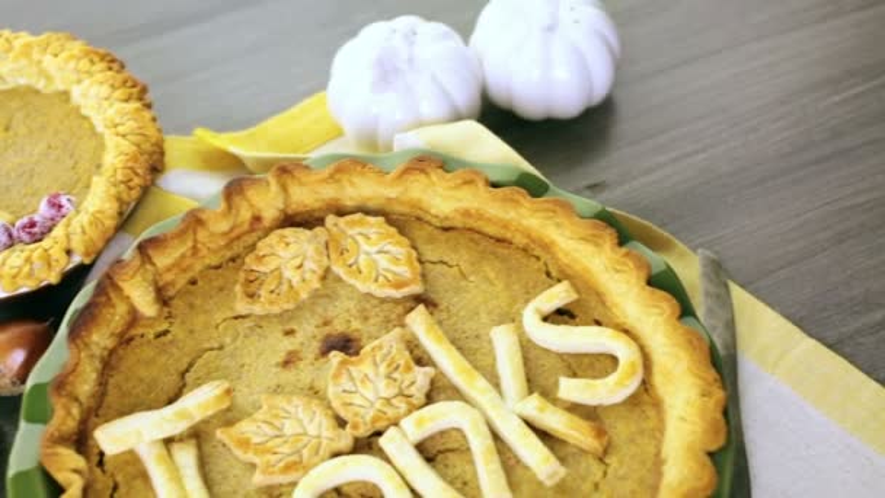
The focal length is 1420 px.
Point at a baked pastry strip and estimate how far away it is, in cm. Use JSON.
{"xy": [485, 398], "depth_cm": 52.6}
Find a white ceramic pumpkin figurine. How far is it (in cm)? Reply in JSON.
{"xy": [402, 80], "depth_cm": 64.7}
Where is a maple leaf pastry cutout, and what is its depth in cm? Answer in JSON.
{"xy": [286, 437], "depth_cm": 52.1}
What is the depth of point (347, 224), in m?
0.585
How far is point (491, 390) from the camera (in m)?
0.529
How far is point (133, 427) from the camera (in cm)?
52.0
